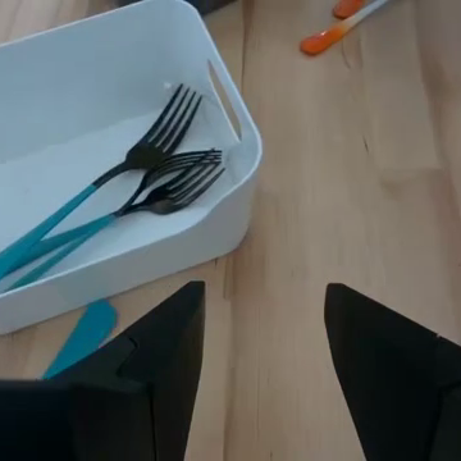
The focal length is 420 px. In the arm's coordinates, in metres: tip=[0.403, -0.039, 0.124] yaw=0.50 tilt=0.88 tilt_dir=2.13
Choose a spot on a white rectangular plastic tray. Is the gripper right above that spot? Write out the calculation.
White rectangular plastic tray: at (14, 115)
Where the gripper would land: (271, 391)
Gap right in the picture ≈ -0.158 m
Gap up in the picture ≈ 0.160 m
Picture right, in the arm's axes = (cos(yaw), sin(yaw)) = (cos(0.50), sin(0.50)) = (0.878, 0.479)
Picture up, in the arm's axes = (-sin(yaw), cos(yaw)) = (-0.479, 0.878)
Move = gap right × picture right + gap up × picture up = -0.158 × (0.878, 0.479) + 0.160 × (-0.479, 0.878) = (-0.215, 0.065) m
Goal = tip + move = (0.403, -0.039) + (-0.215, 0.065) = (0.188, 0.026) m
Length of the move = √((-0.215)² + 0.065²) = 0.225 m
Lined up (within 0.02 m)? 0.225 ≥ 0.02, so no
